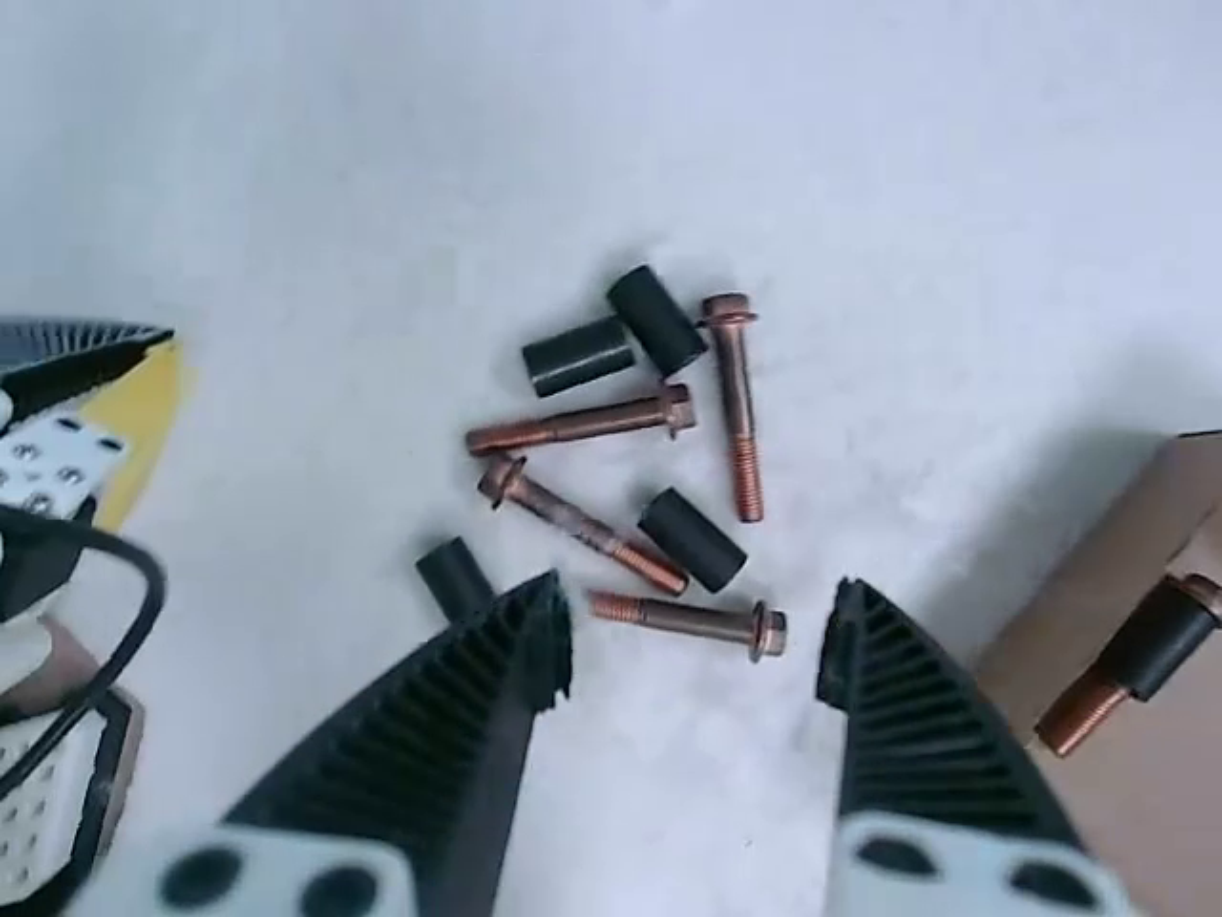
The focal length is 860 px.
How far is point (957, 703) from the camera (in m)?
0.097
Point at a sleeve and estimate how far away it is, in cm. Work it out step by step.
Position in the image: (694, 537)
Edge pixels: (649, 501), (733, 580)
Apparent span = √((733 - 649)² + (580 - 501)²) = 115 px
Physical span ≈ 3.5 cm
Distance from the camera = focal length · physical span / apparent span = 860 · 3.5 / 115 = 26.2 cm
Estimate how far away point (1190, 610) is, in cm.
26.4
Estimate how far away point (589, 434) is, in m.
0.267
